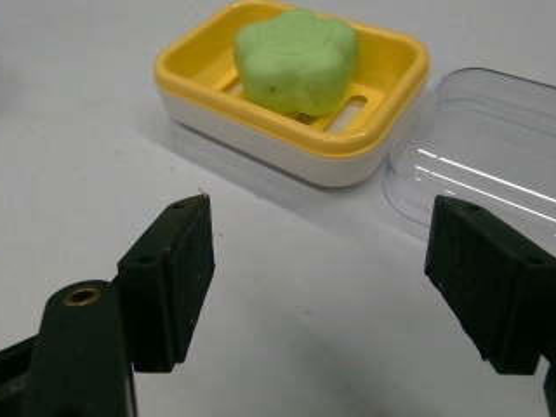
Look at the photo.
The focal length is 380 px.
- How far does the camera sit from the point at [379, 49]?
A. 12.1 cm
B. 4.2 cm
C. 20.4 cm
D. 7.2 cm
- C
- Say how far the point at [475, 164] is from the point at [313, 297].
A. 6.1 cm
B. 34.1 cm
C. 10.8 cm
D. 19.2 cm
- C
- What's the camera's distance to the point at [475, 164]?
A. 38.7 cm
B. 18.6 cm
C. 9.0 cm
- B
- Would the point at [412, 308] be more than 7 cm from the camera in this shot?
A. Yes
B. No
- A
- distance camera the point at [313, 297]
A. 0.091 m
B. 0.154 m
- B
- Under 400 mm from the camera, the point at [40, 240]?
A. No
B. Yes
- B
